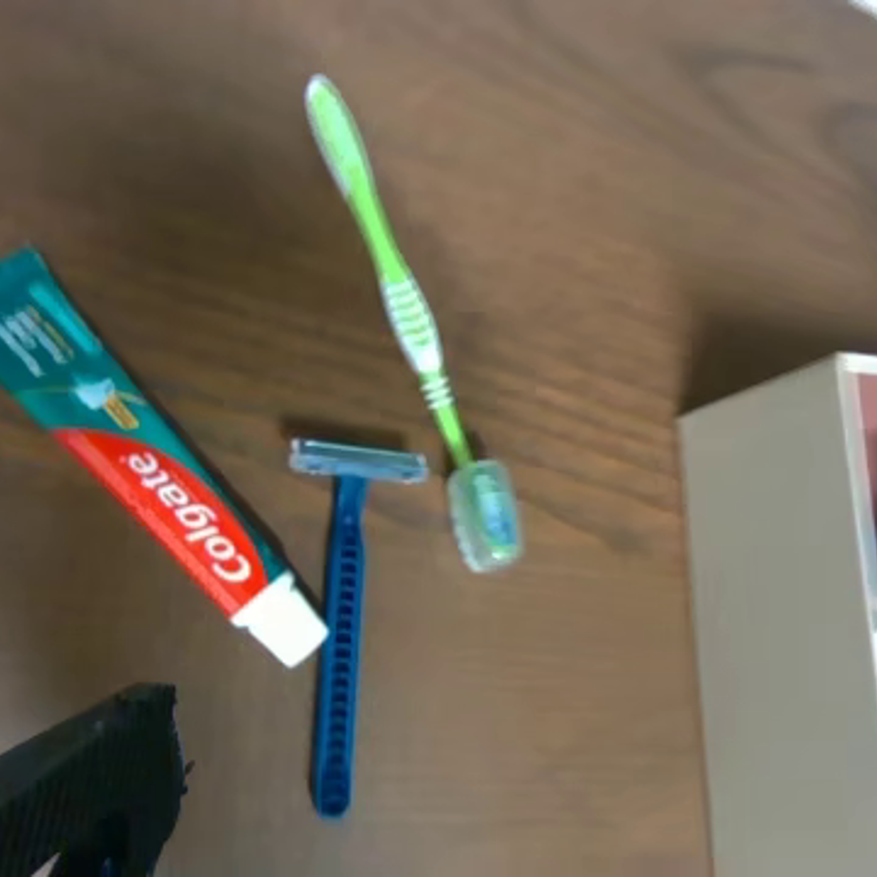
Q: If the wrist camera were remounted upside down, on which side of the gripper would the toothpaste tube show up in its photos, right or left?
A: Right
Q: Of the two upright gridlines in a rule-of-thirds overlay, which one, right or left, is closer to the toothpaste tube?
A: Left
